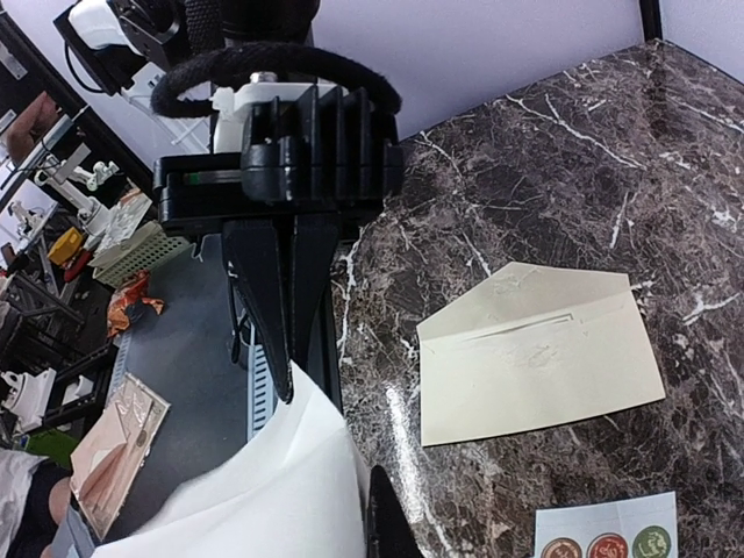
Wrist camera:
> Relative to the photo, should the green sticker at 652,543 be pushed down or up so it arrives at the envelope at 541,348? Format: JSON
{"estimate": "up"}
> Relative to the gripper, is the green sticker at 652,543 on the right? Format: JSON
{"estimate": true}
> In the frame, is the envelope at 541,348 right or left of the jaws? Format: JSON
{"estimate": "right"}
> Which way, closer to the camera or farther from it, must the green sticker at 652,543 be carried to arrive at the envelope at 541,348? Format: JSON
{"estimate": "farther"}
